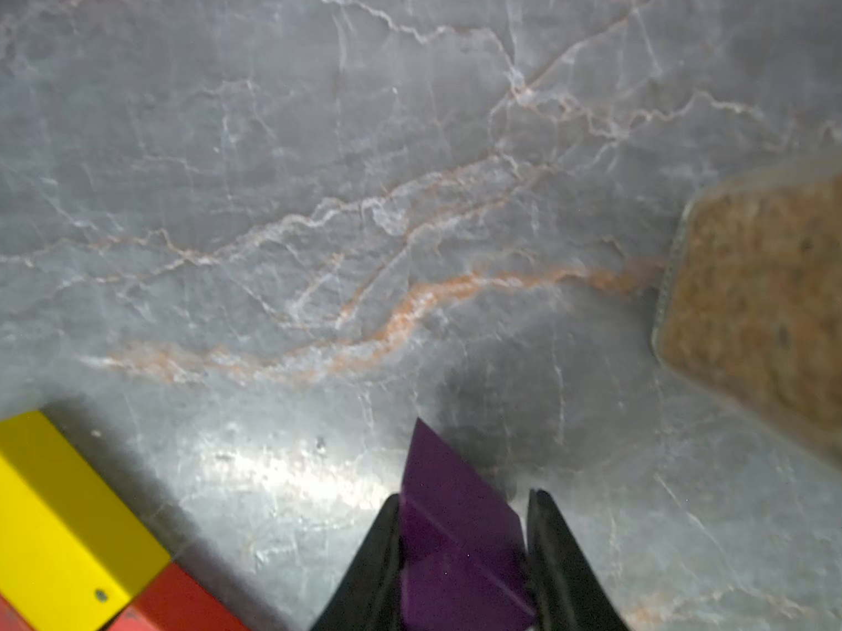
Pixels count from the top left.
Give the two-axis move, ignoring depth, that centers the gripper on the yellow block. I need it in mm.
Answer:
119 mm to the left / 11 mm down.
